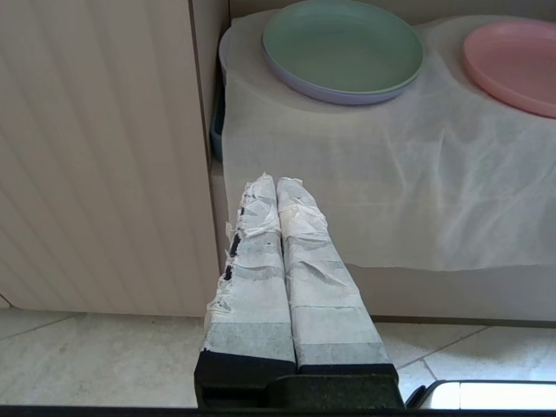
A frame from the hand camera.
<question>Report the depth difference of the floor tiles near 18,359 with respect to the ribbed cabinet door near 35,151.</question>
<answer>30.8 cm.</answer>
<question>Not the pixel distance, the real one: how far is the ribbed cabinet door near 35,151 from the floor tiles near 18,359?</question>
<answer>53.2 cm.</answer>
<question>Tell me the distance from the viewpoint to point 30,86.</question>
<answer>31.7 cm.</answer>
